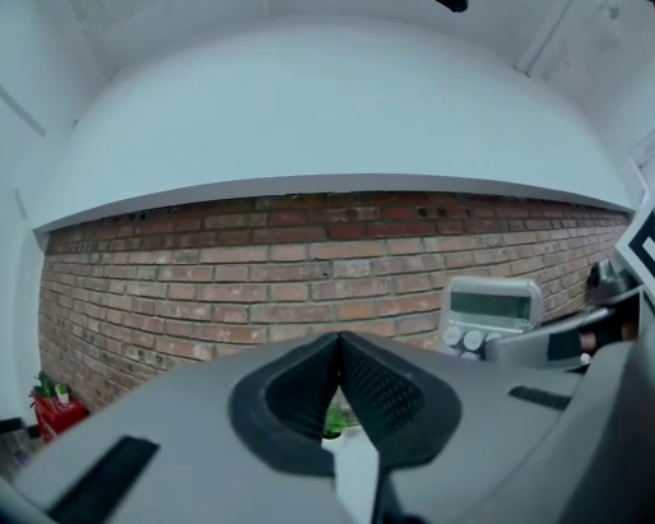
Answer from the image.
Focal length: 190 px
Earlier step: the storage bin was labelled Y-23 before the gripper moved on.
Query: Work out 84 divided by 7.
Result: 12
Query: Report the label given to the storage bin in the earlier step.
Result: Y-23
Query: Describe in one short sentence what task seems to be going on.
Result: The gripper seems to be reaching toward or handling a white item between its fingers.
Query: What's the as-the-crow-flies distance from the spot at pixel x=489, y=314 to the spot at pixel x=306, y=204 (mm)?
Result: 552
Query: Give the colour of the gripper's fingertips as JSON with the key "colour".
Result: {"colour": "black"}
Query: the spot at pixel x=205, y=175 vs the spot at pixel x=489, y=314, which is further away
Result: spot at pixel x=205, y=175
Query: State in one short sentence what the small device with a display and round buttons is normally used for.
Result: It looks like a digital timer, which is normally used for counting down or keeping track of time.
